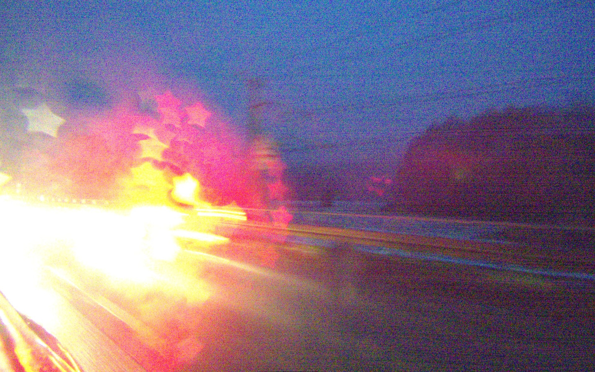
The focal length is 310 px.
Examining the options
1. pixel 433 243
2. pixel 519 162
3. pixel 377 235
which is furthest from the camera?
pixel 519 162

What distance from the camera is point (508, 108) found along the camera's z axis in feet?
151

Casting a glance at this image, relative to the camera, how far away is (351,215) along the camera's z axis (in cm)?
797

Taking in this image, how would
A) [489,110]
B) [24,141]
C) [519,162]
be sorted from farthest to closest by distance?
[489,110] → [519,162] → [24,141]

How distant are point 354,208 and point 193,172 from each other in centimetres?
2794

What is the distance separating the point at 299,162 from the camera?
8.74 m

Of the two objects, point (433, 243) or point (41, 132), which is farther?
point (433, 243)

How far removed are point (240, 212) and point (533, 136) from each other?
4807cm

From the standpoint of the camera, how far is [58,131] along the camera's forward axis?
10.5 feet

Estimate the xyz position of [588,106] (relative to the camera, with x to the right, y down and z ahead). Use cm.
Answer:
(3603, -933, 3776)

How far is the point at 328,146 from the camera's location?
14.1m

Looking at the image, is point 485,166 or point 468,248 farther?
point 485,166

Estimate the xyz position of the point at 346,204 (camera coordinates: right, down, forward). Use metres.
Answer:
(1.39, 0.49, 8.06)

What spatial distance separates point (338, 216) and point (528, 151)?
127 ft

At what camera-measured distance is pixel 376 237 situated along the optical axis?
24493 millimetres

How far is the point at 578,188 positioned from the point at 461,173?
24141 mm

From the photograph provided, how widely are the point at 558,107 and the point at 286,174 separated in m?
52.4

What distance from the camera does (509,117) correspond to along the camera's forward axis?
41941mm

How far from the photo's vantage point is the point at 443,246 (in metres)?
21.4

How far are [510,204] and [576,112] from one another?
1314 centimetres

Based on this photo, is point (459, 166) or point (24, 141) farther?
point (459, 166)

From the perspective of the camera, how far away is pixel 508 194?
125ft

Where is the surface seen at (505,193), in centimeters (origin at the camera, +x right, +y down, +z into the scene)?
(2626, 104, 3823)
